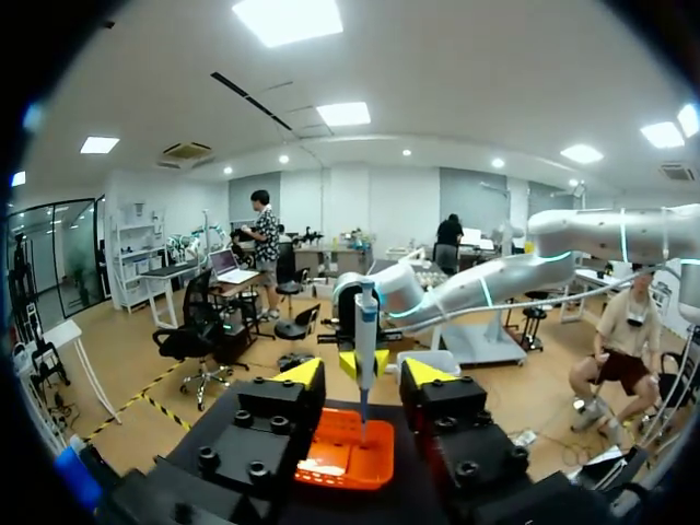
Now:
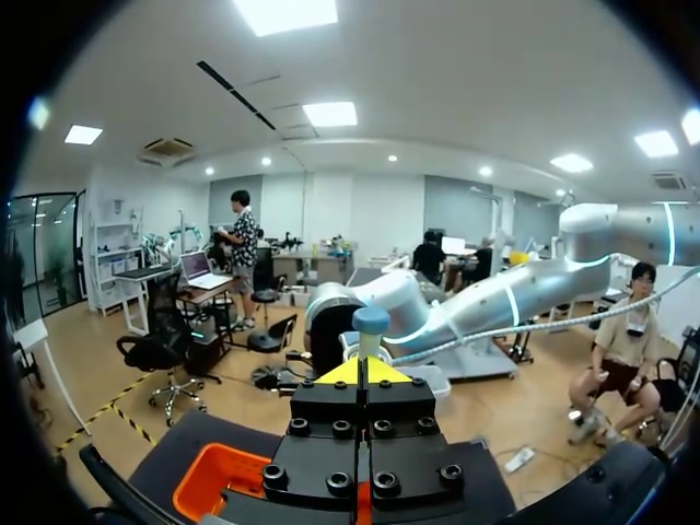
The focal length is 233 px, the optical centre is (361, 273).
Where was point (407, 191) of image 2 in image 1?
[423, 184]
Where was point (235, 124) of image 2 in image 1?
[252, 126]
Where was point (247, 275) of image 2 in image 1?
[271, 269]
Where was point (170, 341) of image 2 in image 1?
[203, 332]
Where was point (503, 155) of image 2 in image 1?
[513, 148]
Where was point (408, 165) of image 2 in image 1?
[422, 159]
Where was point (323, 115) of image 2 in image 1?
[337, 115]
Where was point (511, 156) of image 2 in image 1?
[522, 148]
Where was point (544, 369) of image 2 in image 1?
[553, 358]
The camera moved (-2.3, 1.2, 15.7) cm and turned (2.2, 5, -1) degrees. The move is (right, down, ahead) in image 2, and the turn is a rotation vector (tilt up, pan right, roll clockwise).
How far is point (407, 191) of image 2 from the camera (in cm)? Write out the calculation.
Match in image 1: (423, 184)
Lens distortion: too large to triangulate
Depth ≈ 471.3 cm
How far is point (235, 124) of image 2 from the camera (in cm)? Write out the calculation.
Match in image 1: (252, 126)
Lens distortion: too large to triangulate
Depth ≈ 224.7 cm
